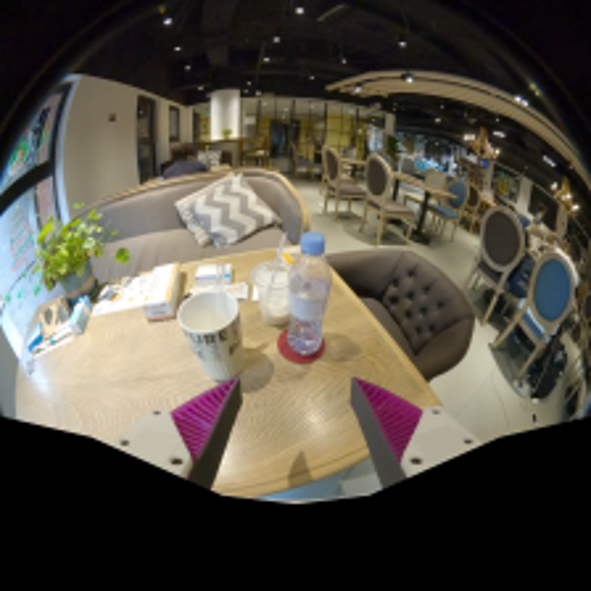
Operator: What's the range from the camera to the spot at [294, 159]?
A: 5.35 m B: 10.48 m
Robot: A
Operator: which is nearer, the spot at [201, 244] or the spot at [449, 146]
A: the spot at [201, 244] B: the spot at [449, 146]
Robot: A
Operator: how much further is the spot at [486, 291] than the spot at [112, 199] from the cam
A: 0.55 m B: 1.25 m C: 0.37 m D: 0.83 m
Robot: D
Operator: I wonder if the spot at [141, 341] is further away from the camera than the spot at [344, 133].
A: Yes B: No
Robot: B
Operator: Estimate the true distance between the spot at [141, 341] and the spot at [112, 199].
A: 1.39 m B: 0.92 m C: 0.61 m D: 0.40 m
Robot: A
